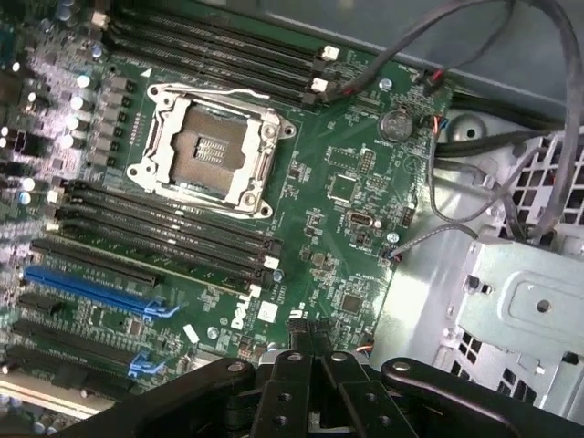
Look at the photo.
Distance of the surface at <455, 409> relative to the surface at <525, 264>?
a. 0.104 metres
b. 0.062 metres
a. 0.104 metres
Distance of the surface at <243, 283> relative to the surface at <25, 384>?
a. 0.170 metres
b. 0.755 metres
c. 0.459 metres
d. 0.280 metres
a. 0.170 metres
Distance of the surface at <15, 424> relative to the surface at <60, 30>?
a. 1.238 metres
b. 0.590 metres
c. 0.281 metres
d. 0.134 metres
c. 0.281 metres
Estimate how far from the lens the surface at <525, 264> is.
a. 0.344 metres
b. 1.543 metres
c. 0.162 metres
d. 0.728 metres
c. 0.162 metres
Which is farther out, the surface at <15, 424> or the surface at <455, 409>?
a. the surface at <15, 424>
b. the surface at <455, 409>
a. the surface at <15, 424>
Tell me the distance from the camera to the surface at <243, 283>.
a. 0.531 metres
b. 0.244 metres
b. 0.244 metres
So how far away from us is the surface at <19, 57> in this picture?
a. 0.118 metres
b. 0.242 metres
b. 0.242 metres
